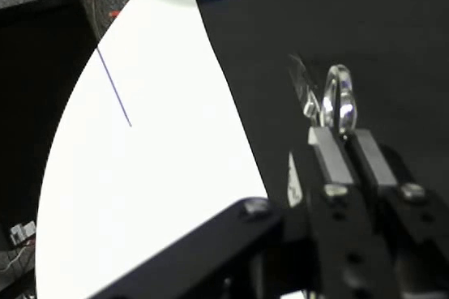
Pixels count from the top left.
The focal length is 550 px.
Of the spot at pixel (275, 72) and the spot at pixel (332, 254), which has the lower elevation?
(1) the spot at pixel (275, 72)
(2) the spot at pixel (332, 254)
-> 1
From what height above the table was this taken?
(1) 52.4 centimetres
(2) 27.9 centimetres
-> 2
